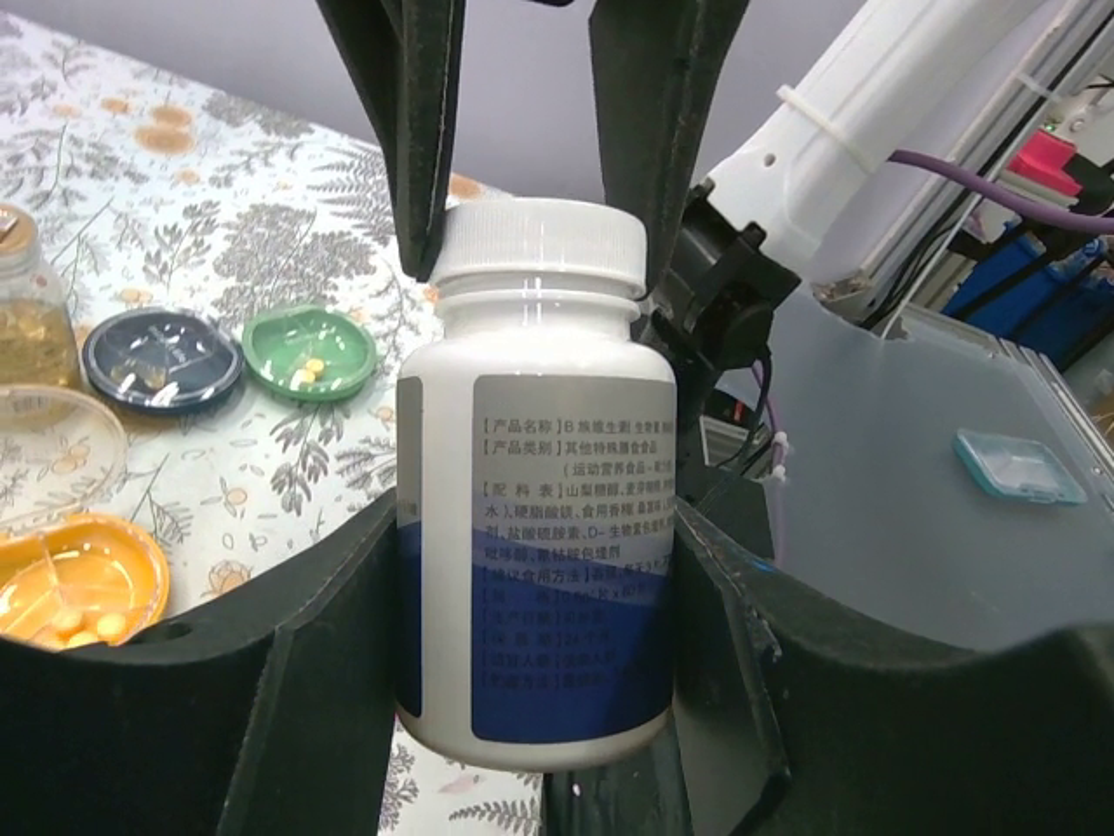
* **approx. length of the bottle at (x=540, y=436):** 0.09 metres
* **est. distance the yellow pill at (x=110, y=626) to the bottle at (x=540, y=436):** 0.25 metres
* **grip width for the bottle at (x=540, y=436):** 0.05 metres
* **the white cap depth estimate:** 0.11 metres
